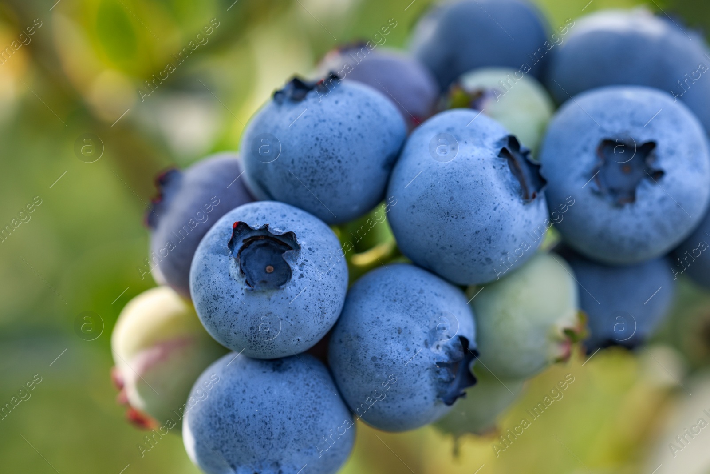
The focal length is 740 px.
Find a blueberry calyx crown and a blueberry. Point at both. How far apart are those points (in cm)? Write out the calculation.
Blueberry calyx crown: pixel (262, 255), depth ≈ 6.4 cm
Blueberry: pixel (467, 198), depth ≈ 6.8 cm
Gap in the image plane ≈ 1.9 cm
Depth gap = 6.8 − 6.4 = 0.4 cm
Distance = √(gap in the image plane² + depth gap²) = √(1.9² + 0.4²) = 1.9 cm
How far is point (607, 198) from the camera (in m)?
0.075
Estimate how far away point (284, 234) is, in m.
0.062
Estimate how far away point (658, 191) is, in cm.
7.5
